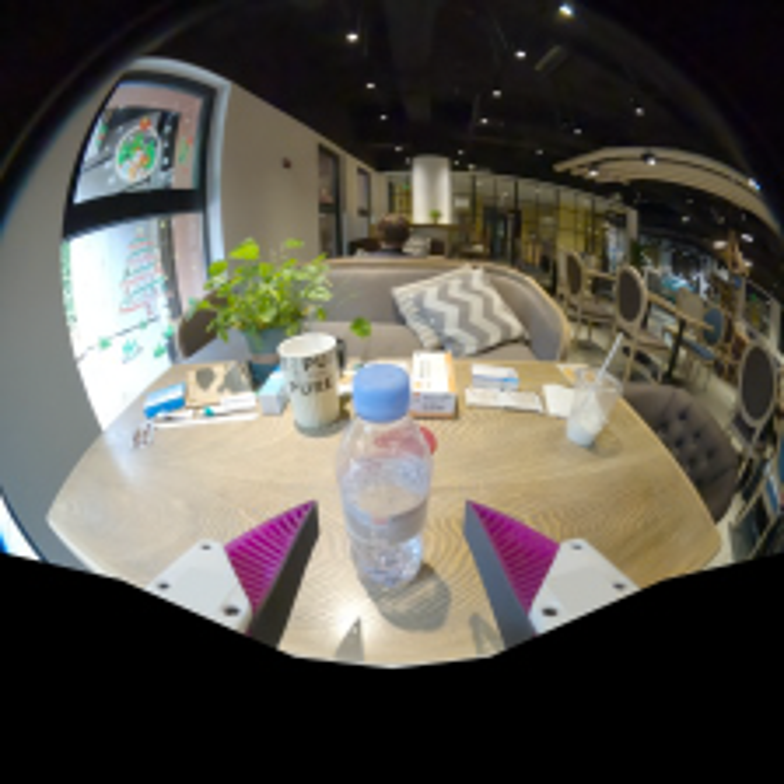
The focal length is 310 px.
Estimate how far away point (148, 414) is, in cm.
48.3
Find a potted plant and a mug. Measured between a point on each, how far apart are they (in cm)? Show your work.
Potted plant: at (260, 292), depth ~ 53.6 cm
Mug: at (313, 376), depth ~ 42.8 cm
Difference in the image plane ~ 22.4 cm
Depth difference = 53.6 - 42.8 = 10.8 cm
Straight-line distance = sqrt(difference in the image plane**2 + depth difference**2) = sqrt(22.4**2 + 10.8**2) = 24.9 cm
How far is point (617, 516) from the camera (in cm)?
29.4
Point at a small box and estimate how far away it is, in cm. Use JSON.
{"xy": [432, 379], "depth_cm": 51.2}
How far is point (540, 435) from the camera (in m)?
0.455
